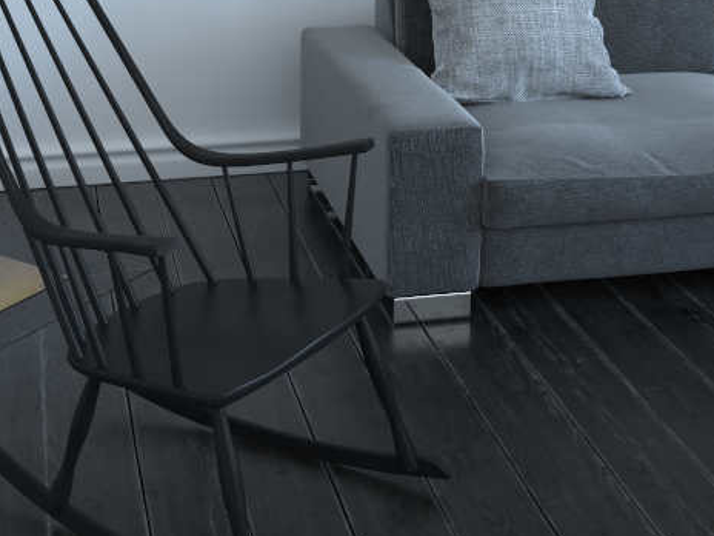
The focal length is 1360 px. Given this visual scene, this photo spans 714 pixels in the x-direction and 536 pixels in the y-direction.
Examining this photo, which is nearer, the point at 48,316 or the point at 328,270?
the point at 48,316

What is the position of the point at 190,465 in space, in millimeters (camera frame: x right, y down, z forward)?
(-318, 372, 2613)

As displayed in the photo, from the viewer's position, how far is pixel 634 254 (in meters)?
3.24

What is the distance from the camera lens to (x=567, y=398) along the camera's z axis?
2.88m

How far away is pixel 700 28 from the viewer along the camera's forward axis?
3.87m

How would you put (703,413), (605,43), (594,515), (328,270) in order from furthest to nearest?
(605,43), (328,270), (703,413), (594,515)

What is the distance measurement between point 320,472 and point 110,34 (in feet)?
2.99

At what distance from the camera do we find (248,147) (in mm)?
4118

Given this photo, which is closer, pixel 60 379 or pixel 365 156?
pixel 60 379

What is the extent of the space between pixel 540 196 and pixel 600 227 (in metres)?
0.20

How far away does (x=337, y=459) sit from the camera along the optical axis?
8.58 ft

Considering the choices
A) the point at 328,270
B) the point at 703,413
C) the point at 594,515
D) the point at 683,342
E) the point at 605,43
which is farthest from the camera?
the point at 605,43

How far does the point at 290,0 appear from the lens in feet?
13.1

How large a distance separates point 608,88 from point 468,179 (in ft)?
2.23

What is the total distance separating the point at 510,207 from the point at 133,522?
45.0 inches

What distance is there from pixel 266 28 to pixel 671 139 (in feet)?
4.31

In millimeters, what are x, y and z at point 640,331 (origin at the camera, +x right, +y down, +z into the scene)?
(653, 143, 3170)

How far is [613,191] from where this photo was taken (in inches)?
123

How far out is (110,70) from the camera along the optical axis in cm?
394

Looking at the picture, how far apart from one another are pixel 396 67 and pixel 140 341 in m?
1.38

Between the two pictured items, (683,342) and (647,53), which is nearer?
(683,342)

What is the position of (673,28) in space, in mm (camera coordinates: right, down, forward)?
(899, -681, 3832)

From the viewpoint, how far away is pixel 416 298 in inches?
125
